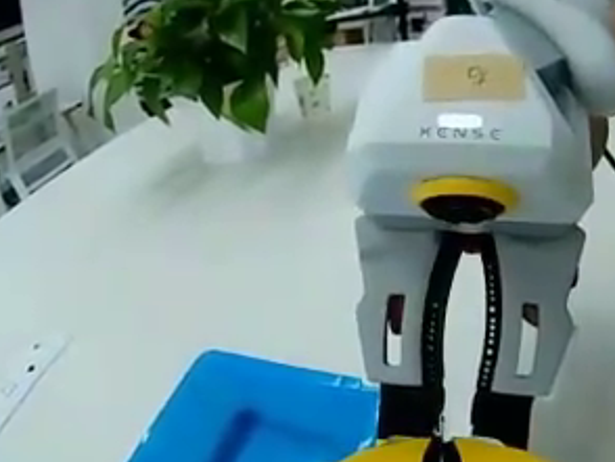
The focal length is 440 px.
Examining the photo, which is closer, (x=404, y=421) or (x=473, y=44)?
(x=473, y=44)

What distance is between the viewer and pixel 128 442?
0.27 metres

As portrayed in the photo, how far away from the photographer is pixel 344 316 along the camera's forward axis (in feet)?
1.11

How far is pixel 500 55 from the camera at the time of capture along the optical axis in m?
0.10

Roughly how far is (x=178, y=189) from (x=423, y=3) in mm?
6053

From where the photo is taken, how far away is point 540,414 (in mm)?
216

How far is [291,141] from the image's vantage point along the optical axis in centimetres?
73.3

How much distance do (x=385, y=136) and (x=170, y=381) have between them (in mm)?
286

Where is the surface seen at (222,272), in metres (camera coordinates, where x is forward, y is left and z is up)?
(0.430, 0.085, -0.040)

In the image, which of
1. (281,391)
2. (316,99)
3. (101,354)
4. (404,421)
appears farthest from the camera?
(316,99)

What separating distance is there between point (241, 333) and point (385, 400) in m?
0.21

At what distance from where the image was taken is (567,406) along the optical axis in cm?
21.3

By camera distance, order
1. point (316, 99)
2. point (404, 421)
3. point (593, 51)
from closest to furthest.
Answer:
point (593, 51) → point (404, 421) → point (316, 99)

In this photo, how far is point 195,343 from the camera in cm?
34.9

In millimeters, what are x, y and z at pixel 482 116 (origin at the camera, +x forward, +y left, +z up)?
(93, -39, 27)

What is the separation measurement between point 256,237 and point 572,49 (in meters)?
0.41

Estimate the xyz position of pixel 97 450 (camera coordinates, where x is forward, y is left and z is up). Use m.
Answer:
(0.271, 0.167, -0.152)

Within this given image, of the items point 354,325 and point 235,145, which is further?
point 235,145

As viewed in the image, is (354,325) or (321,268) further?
(321,268)

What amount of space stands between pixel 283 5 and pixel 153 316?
0.43 metres

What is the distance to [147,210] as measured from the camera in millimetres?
617

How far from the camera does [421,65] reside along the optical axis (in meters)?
0.10
